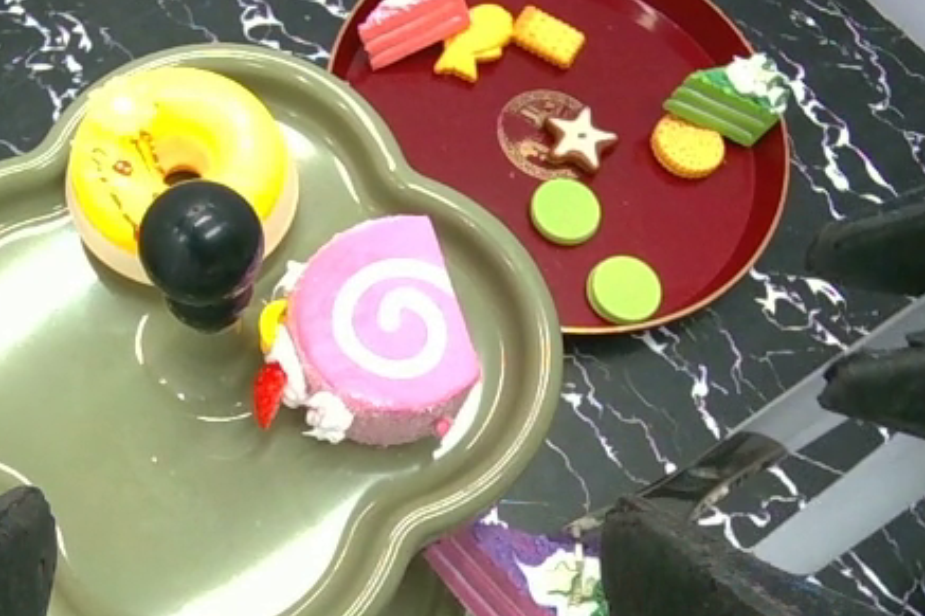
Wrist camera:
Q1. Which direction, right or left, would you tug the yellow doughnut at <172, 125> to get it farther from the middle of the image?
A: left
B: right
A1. A

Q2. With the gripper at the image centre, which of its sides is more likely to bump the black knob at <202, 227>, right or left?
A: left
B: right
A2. A

